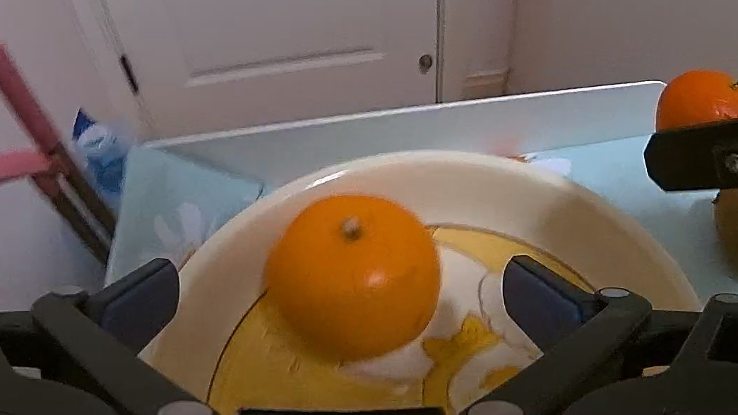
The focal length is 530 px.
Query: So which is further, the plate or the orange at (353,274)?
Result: The plate is farther.
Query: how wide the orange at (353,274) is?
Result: Looks like 58 millimetres.
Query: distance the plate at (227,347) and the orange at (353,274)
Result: Around 66 millimetres, point to point.
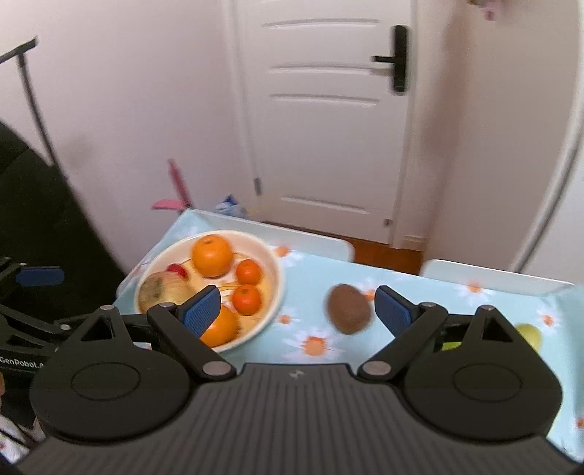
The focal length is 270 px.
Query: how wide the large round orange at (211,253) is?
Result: Looks like 57 millimetres.
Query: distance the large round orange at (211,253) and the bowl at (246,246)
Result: Around 59 millimetres, point to point.
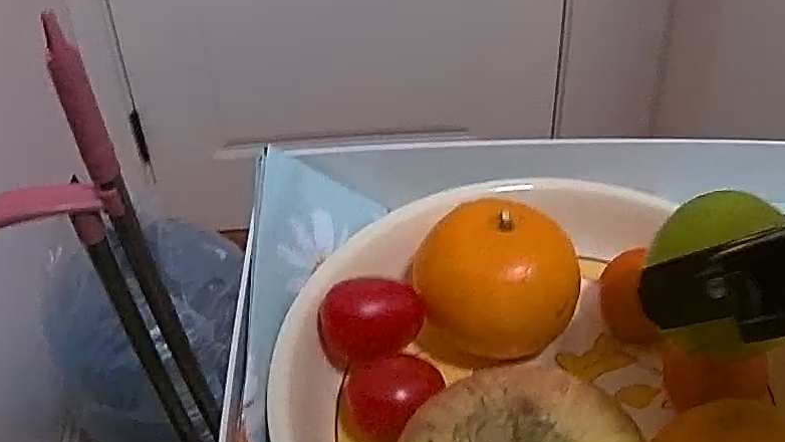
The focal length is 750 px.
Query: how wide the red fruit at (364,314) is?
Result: Looks like 36 millimetres.
